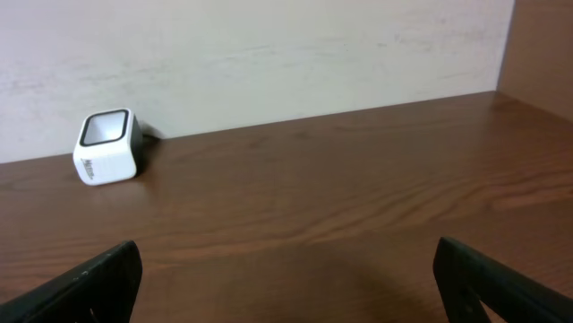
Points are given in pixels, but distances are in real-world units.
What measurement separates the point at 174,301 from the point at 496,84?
0.76 m

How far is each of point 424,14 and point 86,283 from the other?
65.8 centimetres

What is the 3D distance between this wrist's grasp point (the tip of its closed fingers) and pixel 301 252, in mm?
223

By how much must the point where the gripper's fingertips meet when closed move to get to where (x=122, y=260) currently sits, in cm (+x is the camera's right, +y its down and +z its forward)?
(-4.6, -0.6, -1.3)

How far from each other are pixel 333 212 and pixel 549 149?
35.0cm

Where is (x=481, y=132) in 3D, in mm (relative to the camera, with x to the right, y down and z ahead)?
(338, -48, 493)

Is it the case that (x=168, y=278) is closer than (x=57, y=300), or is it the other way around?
(x=57, y=300)

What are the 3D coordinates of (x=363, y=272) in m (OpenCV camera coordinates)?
(0.077, 0.108, 0.279)

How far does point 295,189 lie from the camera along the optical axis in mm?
405

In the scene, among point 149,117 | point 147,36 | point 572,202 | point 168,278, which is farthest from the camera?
point 149,117

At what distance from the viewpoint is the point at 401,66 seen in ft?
1.96

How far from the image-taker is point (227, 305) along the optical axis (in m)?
0.26

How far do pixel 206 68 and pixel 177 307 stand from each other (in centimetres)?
41.4

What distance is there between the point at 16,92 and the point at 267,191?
0.50 meters

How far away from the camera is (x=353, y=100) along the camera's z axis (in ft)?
2.02

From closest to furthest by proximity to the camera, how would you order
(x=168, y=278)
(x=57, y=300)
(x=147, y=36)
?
(x=57, y=300), (x=168, y=278), (x=147, y=36)

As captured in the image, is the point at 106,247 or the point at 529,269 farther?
the point at 106,247

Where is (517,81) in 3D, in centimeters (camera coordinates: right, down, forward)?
(48.4, -16.4, 59.7)

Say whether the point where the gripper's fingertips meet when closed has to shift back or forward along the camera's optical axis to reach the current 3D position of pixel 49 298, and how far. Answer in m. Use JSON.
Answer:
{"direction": "back", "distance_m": 0.034}

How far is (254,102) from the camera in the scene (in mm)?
587

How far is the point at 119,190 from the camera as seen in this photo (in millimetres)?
451

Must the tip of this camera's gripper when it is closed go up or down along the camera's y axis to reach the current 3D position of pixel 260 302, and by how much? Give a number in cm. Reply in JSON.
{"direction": "down", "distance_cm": 9.4}

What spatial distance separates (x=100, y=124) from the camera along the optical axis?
0.48 m

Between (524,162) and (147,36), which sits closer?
(524,162)

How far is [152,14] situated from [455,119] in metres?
0.57

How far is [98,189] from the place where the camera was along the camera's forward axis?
46.0cm

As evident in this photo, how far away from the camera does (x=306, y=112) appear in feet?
2.02
